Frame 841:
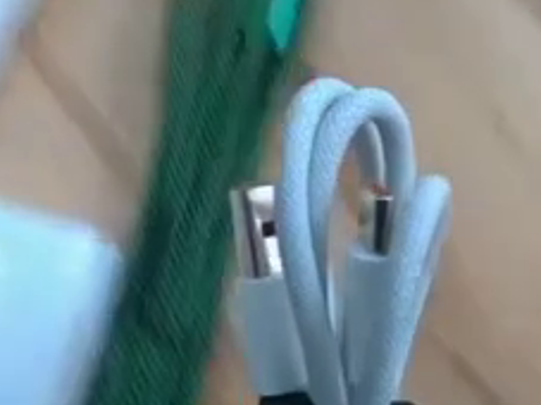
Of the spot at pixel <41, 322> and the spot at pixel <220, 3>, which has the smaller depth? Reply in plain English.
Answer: The spot at pixel <41, 322> is nearer the lens.
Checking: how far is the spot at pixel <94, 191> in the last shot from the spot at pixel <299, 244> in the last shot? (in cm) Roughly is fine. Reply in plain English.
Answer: I get 9 cm.
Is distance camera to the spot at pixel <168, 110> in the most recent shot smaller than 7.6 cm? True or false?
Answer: false
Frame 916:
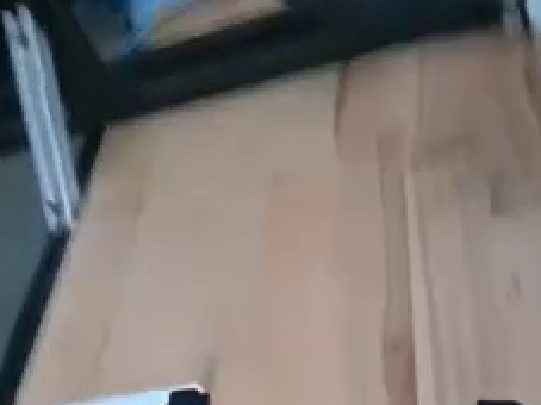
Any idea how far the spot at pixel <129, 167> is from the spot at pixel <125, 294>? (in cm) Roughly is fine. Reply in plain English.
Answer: My estimate is 13 cm.
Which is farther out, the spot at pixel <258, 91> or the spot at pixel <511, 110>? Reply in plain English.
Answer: I think the spot at pixel <258, 91>.
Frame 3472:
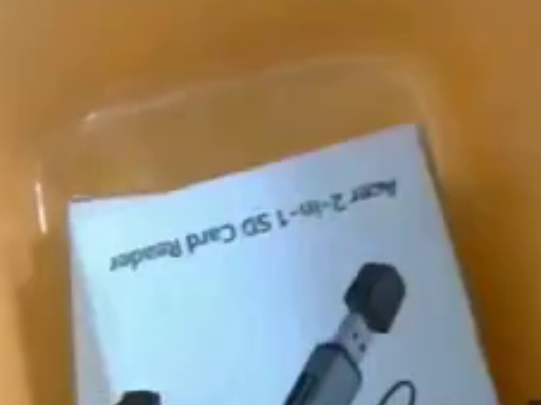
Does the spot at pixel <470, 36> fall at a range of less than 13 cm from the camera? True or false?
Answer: false
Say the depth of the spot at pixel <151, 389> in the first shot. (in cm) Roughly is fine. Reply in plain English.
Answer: The depth is 15 cm.
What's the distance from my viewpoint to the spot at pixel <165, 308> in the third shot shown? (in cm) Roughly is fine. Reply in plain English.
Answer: Around 19 cm.
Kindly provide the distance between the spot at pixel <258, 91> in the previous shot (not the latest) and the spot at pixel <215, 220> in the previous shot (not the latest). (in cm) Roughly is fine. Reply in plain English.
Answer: Roughly 13 cm.
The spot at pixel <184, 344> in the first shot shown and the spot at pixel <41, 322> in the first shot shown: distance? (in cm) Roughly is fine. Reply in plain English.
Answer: Around 3 cm, point to point.
